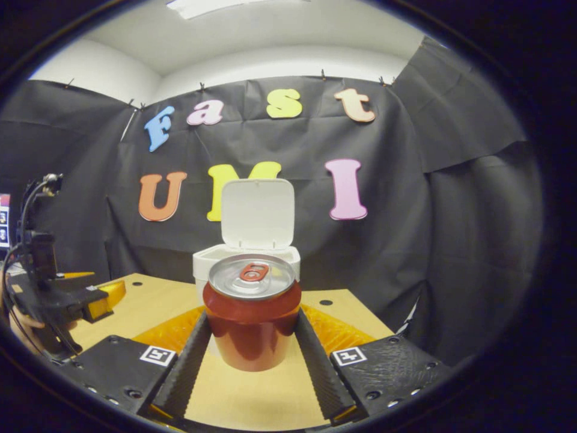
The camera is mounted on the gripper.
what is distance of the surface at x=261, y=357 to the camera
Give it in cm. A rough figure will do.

10

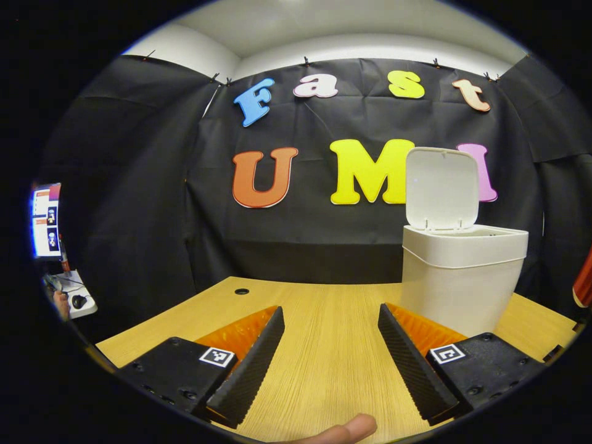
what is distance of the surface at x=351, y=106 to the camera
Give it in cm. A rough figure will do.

70

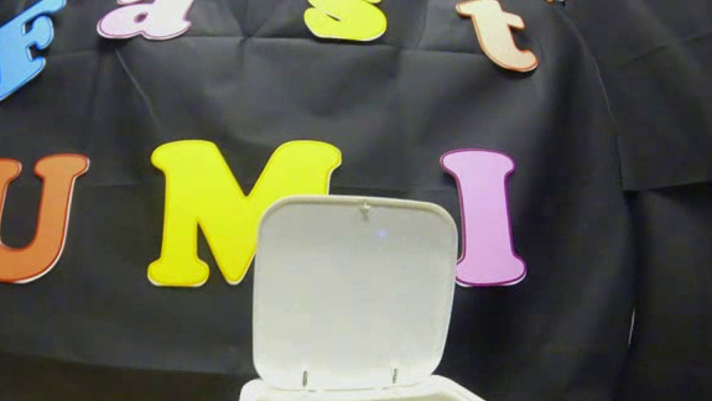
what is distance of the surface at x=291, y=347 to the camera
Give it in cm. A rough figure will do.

31

